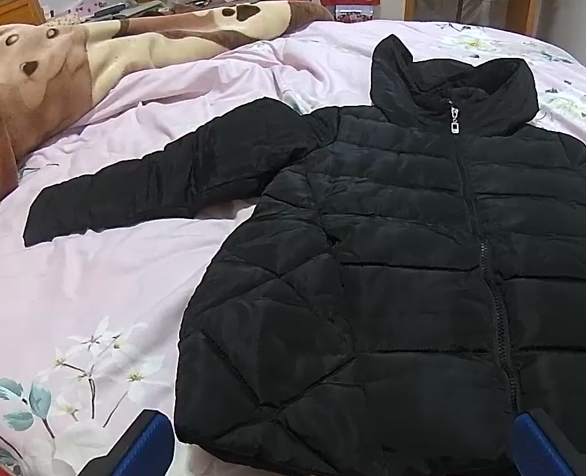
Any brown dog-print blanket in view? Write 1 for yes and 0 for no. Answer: 1
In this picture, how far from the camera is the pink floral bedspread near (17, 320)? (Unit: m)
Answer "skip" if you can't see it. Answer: 0.383 m
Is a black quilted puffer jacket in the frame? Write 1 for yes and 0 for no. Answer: 1
